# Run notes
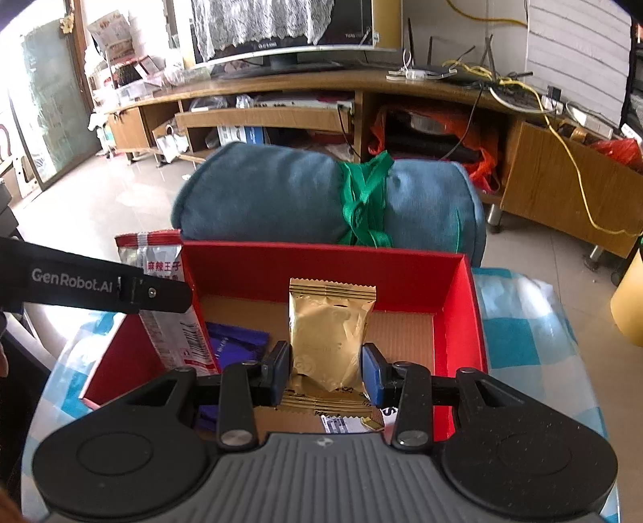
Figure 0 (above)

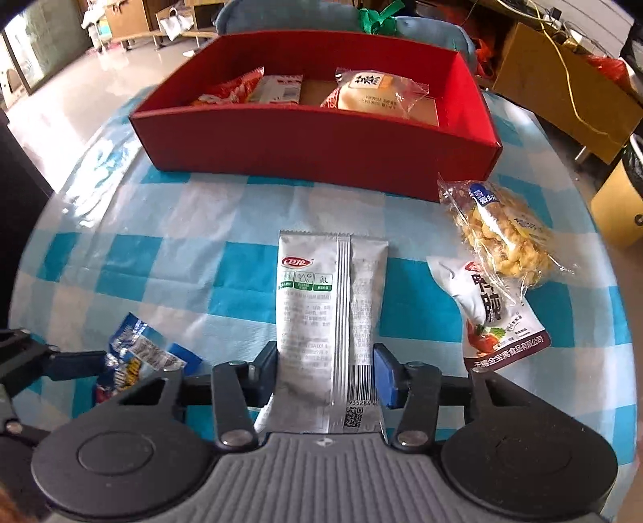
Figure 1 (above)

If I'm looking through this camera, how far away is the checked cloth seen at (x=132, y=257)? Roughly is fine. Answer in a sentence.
The range from the camera to the checked cloth seen at (x=132, y=257) is 8 in.

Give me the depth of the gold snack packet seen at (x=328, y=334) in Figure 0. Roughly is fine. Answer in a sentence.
The gold snack packet seen at (x=328, y=334) in Figure 0 has a depth from the camera of 6 in.

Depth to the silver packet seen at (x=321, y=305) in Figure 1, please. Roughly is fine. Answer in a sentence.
The camera is separated from the silver packet seen at (x=321, y=305) in Figure 1 by 6 in.

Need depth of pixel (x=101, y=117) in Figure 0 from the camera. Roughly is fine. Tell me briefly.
The depth of pixel (x=101, y=117) in Figure 0 is 54 in.

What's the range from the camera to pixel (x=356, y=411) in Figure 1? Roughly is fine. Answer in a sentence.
The camera sees pixel (x=356, y=411) in Figure 1 at a depth of 5 in.

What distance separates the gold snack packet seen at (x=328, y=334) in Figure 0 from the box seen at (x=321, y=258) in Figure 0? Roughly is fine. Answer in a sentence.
The vector from the gold snack packet seen at (x=328, y=334) in Figure 0 to the box seen at (x=321, y=258) in Figure 0 has a length of 5 in.

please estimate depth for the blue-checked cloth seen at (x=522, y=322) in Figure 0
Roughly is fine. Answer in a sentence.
The z-distance from the camera to the blue-checked cloth seen at (x=522, y=322) in Figure 0 is 10 in.

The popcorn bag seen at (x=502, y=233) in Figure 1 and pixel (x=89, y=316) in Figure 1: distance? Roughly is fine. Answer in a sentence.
Taking depth into account, the popcorn bag seen at (x=502, y=233) in Figure 1 and pixel (x=89, y=316) in Figure 1 are 12 in apart.

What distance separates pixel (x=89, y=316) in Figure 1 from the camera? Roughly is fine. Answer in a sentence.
From the lens, pixel (x=89, y=316) in Figure 1 is about 7 in away.

